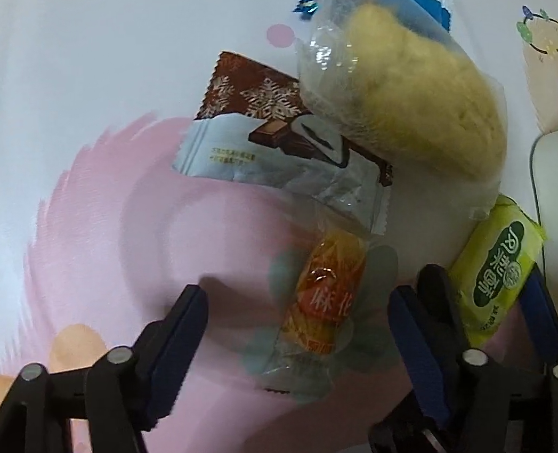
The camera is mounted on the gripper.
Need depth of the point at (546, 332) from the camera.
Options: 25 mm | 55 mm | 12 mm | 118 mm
118 mm
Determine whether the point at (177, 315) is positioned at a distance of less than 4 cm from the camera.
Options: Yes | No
No
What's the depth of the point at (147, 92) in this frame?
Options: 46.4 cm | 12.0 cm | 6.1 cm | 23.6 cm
12.0 cm
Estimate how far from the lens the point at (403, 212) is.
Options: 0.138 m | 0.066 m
0.138 m
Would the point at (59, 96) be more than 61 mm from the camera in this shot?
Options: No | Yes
Yes
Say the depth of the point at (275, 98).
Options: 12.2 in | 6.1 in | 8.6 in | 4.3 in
4.3 in
